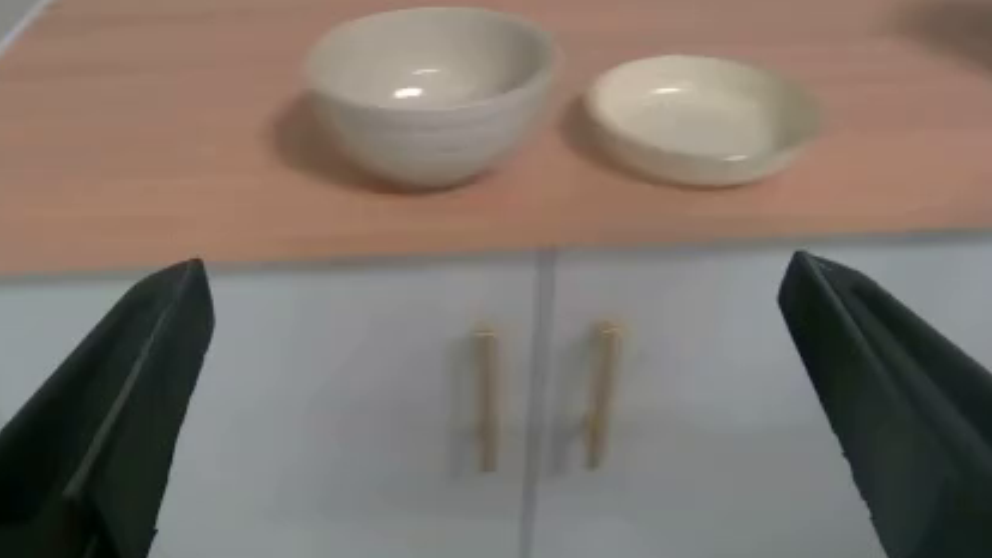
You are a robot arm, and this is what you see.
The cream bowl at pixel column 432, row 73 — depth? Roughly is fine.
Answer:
51 centimeters
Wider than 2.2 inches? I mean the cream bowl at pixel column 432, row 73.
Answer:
yep
